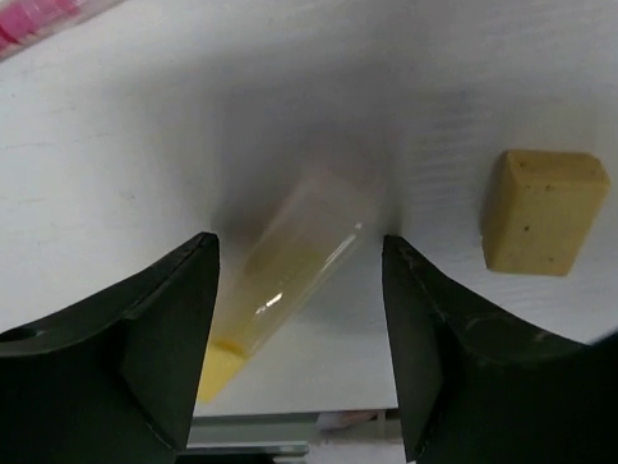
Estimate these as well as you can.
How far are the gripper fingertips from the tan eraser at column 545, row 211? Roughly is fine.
0.07 m
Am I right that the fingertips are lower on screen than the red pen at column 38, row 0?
yes
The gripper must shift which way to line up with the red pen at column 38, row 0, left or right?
left
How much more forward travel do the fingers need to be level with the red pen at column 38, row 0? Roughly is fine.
0.02 m
